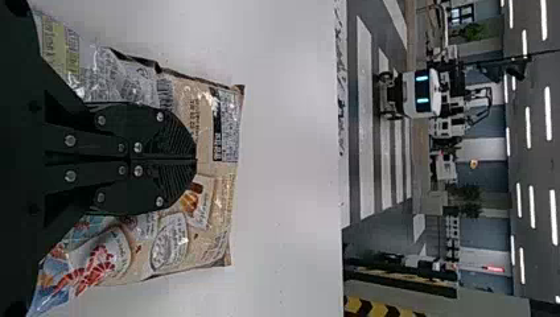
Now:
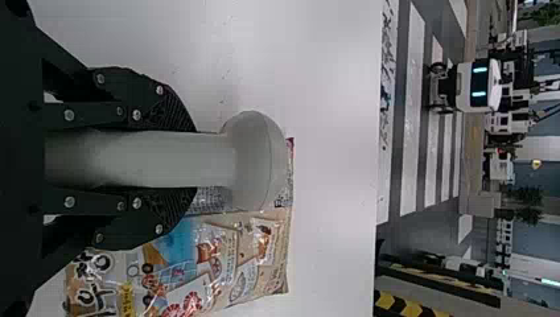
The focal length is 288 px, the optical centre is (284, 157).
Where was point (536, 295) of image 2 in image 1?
[483, 283]
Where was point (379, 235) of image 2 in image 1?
[344, 239]
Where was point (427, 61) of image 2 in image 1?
[375, 70]
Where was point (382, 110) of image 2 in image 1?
[338, 116]
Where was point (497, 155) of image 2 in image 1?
[441, 157]
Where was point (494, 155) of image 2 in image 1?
[439, 157]
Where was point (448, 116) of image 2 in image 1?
[397, 122]
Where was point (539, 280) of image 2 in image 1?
[486, 269]
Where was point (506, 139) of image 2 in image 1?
[447, 142]
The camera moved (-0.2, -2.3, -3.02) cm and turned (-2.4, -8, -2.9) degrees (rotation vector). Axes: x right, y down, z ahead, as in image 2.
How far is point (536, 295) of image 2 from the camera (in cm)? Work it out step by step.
In image 1: (483, 283)
Lens distortion: small
With the camera's turn undone = (483, 283) rotated by (2.4, 8, 2.9) degrees = (537, 294)
Shift in x = 537 - 536 = 1 px, too small to triangulate
Depth by eye ≈ 1110.3 cm
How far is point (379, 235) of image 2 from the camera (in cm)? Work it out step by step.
In image 1: (344, 239)
Lens distortion: small
With the camera's turn undone = (344, 239) rotated by (2.4, 8, 2.9) degrees = (382, 233)
Shift in x = 382 - 379 = 3 px, too small to triangulate
Depth by eye ≈ 257.6 cm
